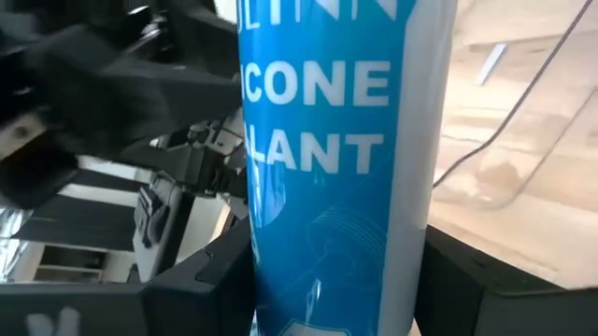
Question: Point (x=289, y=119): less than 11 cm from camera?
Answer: yes

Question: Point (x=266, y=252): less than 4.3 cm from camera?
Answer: no

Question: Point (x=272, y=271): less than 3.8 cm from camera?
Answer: no

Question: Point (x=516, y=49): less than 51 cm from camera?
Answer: yes

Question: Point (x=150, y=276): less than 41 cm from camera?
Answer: no

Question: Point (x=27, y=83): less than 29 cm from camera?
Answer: yes

